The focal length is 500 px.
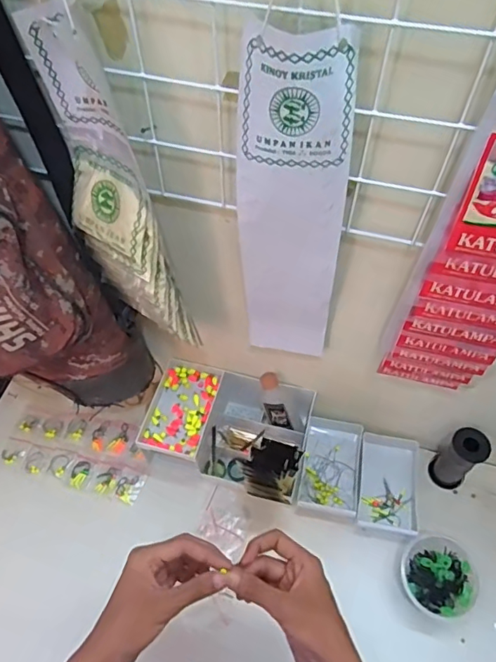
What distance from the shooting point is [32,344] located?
1.781 ft

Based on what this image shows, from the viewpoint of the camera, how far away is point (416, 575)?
64.4 cm

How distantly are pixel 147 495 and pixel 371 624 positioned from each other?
358 mm

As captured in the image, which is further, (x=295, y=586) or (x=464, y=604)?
(x=464, y=604)

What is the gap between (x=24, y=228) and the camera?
1.470 ft

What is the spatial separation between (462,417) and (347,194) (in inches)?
16.88

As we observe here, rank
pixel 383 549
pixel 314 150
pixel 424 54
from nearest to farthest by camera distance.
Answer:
pixel 424 54
pixel 314 150
pixel 383 549

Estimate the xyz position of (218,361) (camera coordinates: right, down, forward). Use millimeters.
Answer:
(-45, 46, 752)

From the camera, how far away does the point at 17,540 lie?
71.5cm

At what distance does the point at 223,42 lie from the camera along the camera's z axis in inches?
13.99

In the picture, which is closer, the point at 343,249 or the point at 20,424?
the point at 343,249

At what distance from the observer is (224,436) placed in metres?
0.788

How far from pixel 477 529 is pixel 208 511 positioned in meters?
0.385

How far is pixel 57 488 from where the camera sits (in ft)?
2.467

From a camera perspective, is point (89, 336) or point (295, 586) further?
point (89, 336)

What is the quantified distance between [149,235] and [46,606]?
54.4cm

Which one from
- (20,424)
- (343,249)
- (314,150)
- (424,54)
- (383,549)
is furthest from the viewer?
(20,424)

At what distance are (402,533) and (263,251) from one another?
0.472 m

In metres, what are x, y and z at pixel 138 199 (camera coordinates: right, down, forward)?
(-0.096, -0.115, 0.437)

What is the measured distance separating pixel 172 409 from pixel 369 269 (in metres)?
0.373

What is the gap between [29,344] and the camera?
1.780ft

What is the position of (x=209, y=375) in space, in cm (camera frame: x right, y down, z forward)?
(-5.8, 6.8, 75.9)

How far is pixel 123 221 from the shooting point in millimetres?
456
